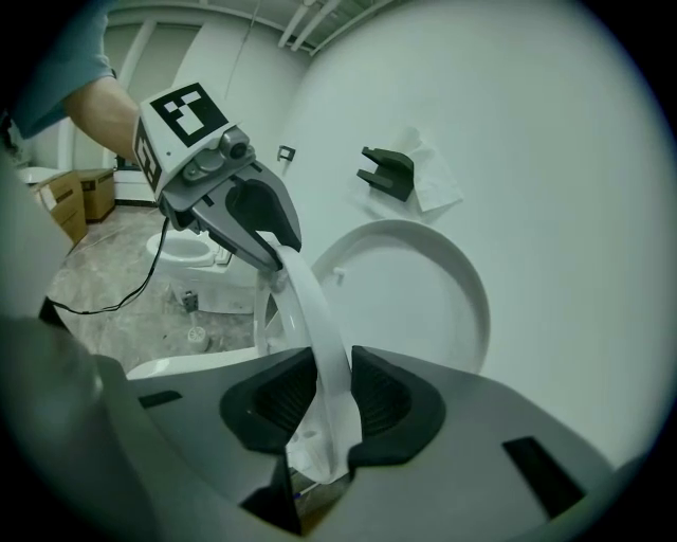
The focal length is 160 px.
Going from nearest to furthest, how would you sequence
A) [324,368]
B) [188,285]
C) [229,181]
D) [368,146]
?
1. [324,368]
2. [229,181]
3. [368,146]
4. [188,285]

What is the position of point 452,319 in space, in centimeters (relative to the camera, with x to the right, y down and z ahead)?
(15.3, 6.7, 17.8)

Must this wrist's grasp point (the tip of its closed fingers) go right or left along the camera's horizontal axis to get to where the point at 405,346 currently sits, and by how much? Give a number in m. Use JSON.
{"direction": "right", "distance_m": 0.114}

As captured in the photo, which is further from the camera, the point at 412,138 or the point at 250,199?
the point at 412,138

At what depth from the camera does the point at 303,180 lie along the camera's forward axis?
93.5cm

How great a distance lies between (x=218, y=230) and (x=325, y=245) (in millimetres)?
592

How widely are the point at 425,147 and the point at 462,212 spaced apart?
8.00 inches

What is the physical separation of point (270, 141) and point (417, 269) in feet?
7.953

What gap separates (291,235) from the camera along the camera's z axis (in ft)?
0.577

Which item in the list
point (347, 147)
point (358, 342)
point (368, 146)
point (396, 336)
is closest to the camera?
point (396, 336)

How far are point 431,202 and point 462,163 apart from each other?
0.432ft

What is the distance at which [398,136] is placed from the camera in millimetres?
337

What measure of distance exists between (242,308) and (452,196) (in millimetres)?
1193

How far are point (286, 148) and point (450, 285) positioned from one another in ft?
4.694

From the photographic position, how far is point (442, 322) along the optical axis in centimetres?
18.7

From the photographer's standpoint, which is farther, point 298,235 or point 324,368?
point 298,235

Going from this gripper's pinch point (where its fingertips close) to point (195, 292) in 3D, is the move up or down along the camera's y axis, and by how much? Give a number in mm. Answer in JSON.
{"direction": "down", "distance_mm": 55}

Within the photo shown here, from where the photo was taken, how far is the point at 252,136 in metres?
1.564

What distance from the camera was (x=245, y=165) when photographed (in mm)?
141

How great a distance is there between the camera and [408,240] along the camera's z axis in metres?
0.238

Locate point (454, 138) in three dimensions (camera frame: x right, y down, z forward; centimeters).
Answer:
(30.1, -32.9, 28.3)

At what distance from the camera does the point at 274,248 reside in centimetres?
15.4

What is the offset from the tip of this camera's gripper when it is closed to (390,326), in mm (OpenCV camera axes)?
(97, 42, 138)

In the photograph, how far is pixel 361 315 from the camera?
11.52 inches

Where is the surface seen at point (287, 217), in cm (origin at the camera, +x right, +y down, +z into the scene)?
(-5.4, -5.7, 17.2)

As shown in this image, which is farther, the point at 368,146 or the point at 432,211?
the point at 368,146

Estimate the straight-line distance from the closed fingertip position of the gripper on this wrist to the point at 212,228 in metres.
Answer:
0.133
